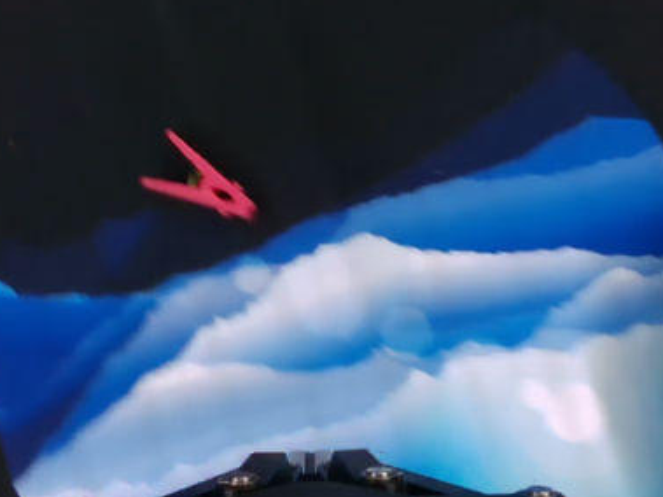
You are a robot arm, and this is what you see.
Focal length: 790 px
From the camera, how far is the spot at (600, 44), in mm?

About 405 mm.

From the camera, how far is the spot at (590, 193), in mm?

About 401 mm.

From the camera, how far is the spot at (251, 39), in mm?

About 408 mm.

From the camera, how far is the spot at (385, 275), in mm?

About 401 mm.

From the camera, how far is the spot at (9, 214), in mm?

About 405 mm.

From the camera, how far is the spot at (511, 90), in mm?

About 405 mm.

